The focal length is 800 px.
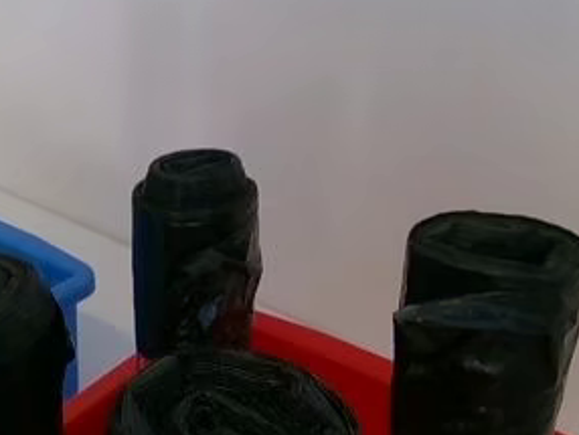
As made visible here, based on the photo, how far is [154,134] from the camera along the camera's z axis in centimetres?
48.1

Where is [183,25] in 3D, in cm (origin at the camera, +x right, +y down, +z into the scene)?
(-5.9, -10.6, 44.0)

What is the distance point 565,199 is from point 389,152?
0.08 meters

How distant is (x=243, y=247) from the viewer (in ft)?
0.82

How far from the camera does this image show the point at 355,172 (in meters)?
0.41

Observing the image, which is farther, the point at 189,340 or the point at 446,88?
the point at 446,88

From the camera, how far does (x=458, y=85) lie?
1.198 ft

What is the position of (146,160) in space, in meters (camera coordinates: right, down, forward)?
(-0.089, -0.035, 0.492)

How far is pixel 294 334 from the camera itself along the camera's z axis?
33.6 centimetres

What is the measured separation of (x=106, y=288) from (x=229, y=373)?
1.189 feet

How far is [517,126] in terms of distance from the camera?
14.05 inches

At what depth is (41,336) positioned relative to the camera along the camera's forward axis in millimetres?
170

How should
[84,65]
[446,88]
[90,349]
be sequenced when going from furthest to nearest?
[84,65] > [90,349] > [446,88]

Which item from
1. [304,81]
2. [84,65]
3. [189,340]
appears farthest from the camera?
[84,65]

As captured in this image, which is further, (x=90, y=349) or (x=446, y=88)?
(x=90, y=349)

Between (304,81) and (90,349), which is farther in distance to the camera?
(90,349)

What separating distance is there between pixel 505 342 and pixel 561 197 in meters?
0.17

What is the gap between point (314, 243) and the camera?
441mm

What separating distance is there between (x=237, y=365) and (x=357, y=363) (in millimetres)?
183

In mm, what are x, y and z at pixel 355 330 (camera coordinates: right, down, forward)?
(36, 63, 449)

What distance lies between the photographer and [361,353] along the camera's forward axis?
327mm

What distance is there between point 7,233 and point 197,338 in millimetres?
179

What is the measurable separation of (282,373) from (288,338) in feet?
0.62
